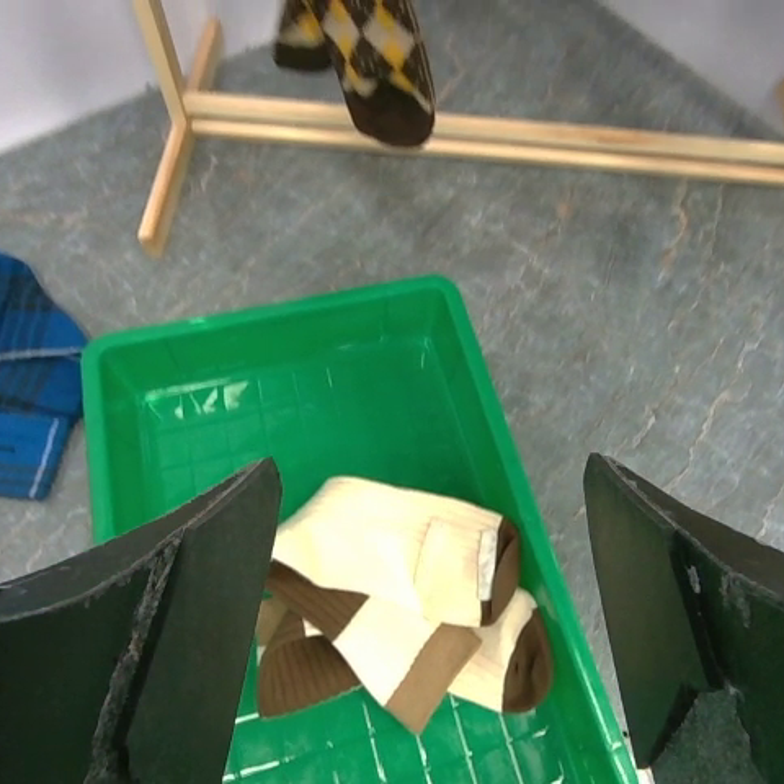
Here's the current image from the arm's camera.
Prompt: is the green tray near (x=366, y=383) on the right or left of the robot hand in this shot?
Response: left

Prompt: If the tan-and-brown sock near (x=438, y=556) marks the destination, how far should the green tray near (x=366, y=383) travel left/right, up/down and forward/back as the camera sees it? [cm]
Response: 5.3 to the right; 10.7 down; 8.2 back

